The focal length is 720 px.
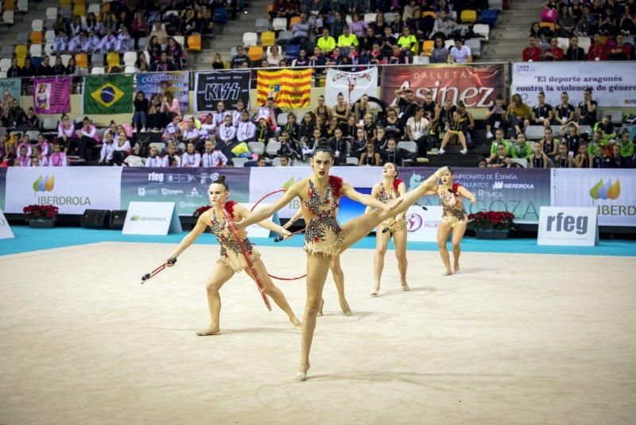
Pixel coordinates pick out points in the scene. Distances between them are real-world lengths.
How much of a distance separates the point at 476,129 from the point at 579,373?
16810mm

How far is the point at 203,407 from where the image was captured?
18.2ft

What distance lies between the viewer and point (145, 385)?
6.18m

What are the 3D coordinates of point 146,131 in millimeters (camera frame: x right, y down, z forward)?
(-6090, -2869, 25453)

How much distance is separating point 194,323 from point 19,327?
6.82 feet

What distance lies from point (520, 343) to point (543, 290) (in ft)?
12.4

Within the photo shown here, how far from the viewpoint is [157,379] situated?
251 inches

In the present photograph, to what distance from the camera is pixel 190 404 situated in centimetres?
564

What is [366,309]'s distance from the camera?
31.7 ft

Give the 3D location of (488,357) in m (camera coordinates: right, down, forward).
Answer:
(1.68, 1.43, 7.06)

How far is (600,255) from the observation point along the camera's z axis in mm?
15977

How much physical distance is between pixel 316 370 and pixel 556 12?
2135cm

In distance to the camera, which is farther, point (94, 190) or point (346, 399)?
point (94, 190)

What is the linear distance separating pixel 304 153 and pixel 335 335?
14296 mm

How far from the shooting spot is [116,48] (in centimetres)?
2961

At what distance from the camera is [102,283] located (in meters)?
12.1

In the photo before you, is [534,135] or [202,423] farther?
[534,135]

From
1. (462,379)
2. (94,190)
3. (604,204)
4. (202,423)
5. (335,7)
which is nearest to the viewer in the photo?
(202,423)

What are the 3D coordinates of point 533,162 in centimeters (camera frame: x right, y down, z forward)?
(591, -137, 1969)

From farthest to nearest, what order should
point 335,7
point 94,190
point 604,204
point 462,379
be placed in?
point 335,7
point 94,190
point 604,204
point 462,379

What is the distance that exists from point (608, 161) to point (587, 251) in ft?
11.4

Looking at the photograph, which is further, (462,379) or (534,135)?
(534,135)

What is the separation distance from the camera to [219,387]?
6117 mm
